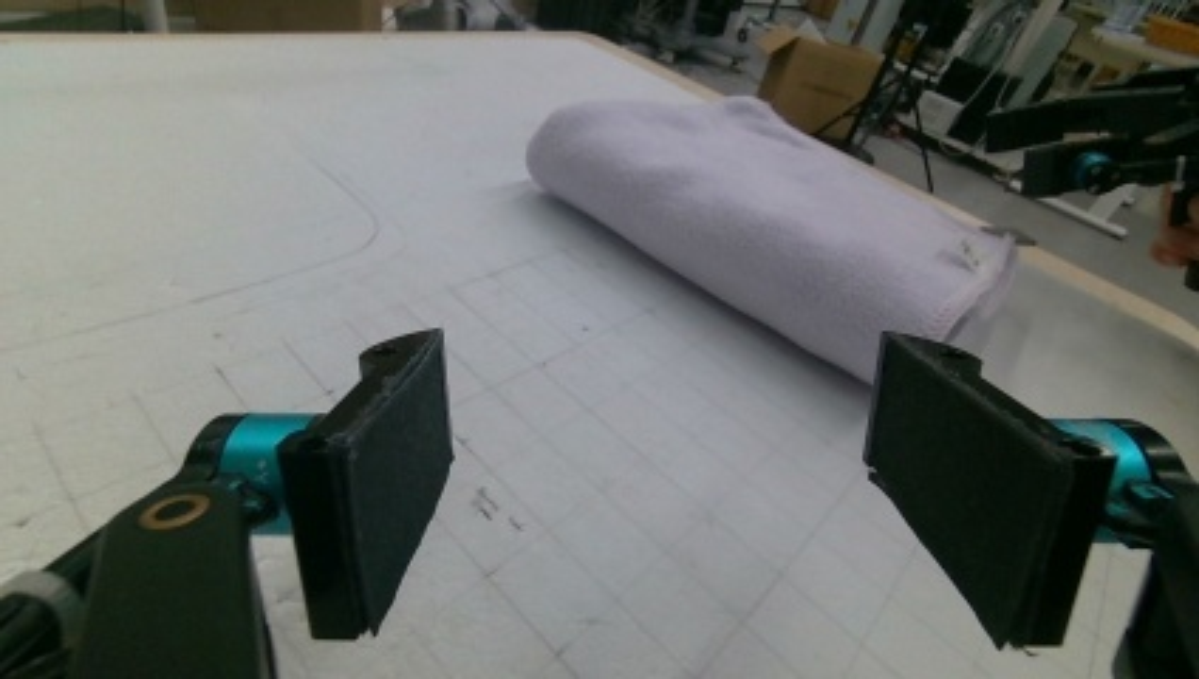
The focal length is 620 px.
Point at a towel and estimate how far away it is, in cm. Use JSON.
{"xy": [835, 256], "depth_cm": 22.3}
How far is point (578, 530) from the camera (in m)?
0.158
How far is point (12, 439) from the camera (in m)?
0.141
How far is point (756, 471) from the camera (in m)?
0.188
